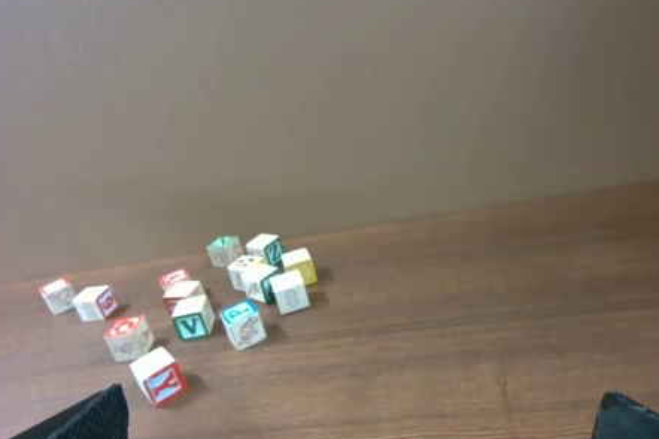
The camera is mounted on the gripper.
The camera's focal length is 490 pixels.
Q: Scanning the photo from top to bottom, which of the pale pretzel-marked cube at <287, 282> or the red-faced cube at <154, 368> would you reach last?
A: The red-faced cube.
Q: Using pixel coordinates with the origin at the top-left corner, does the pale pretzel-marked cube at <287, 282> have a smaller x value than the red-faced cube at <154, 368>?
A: No.
